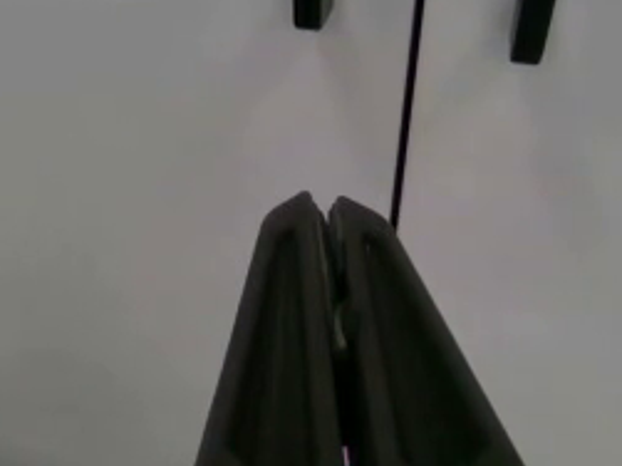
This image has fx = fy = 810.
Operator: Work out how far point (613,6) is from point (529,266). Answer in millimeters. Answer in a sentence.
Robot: The estimated distance from point (529,266) to point (613,6) is 127 millimeters.
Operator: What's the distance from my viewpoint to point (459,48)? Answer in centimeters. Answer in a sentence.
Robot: In this image, the depth of point (459,48) is roughly 31.1 centimeters.
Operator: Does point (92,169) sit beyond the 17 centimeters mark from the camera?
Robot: yes
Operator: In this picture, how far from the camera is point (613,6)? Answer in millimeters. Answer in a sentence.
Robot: The z-distance from the camera to point (613,6) is 290 millimeters.
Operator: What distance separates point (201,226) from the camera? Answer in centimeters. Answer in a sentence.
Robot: Point (201,226) lies at roughly 40.2 centimeters from the camera.
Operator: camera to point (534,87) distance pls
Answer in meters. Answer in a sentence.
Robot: The range from the camera to point (534,87) is 0.316 meters.
